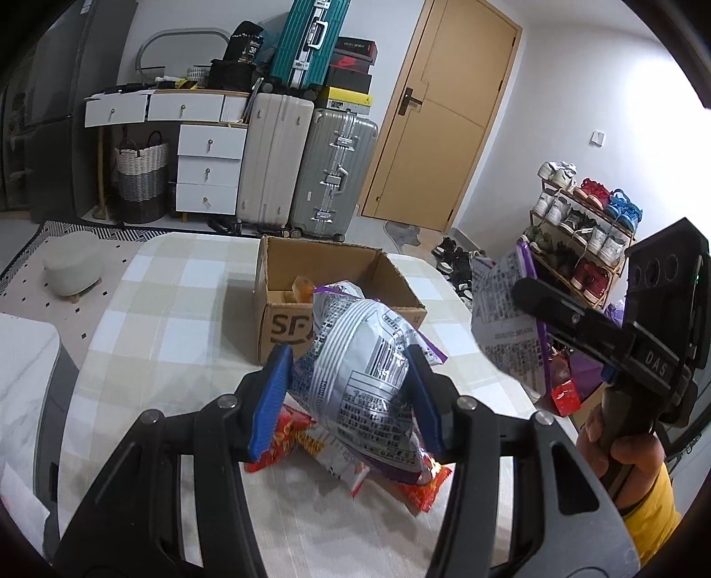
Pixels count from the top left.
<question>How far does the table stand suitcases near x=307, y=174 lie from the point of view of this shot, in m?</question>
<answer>The table stand suitcases near x=307, y=174 sits about 1.418 m away.</answer>
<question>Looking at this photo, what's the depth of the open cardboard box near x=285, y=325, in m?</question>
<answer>It's 0.327 m away.</answer>
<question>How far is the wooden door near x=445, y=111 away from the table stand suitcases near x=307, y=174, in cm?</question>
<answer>About 136.9 cm, straight-line.</answer>
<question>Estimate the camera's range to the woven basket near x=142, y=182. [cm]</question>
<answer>I'd say 115.9 cm.</answer>
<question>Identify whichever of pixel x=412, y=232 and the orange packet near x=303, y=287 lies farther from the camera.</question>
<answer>Pixel x=412, y=232 is the more distant one.</answer>
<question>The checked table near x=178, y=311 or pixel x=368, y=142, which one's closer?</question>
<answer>The checked table near x=178, y=311 sits closer.</answer>
